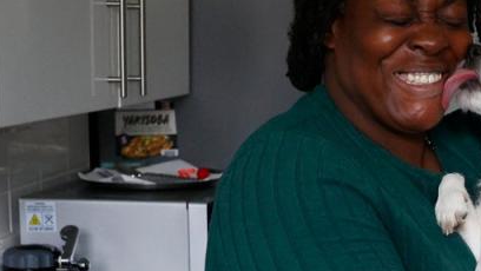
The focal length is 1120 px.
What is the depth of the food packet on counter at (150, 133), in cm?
288.9
